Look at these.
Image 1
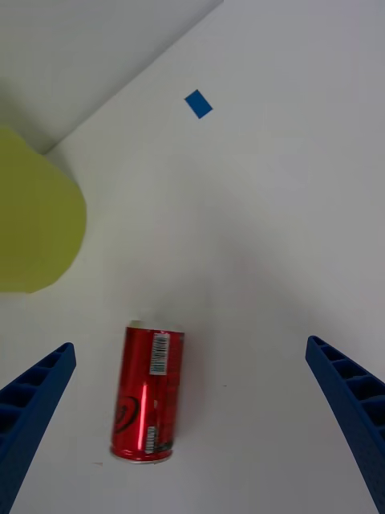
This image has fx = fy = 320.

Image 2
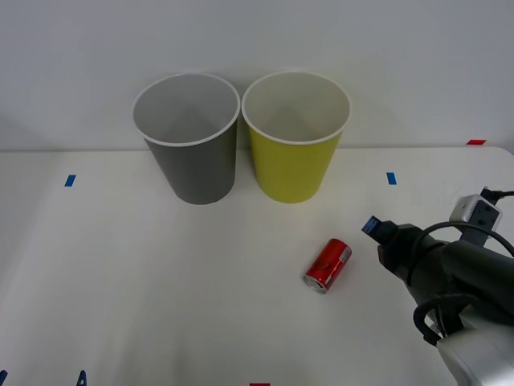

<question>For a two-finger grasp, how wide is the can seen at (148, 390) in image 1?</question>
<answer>2.0 inches</answer>
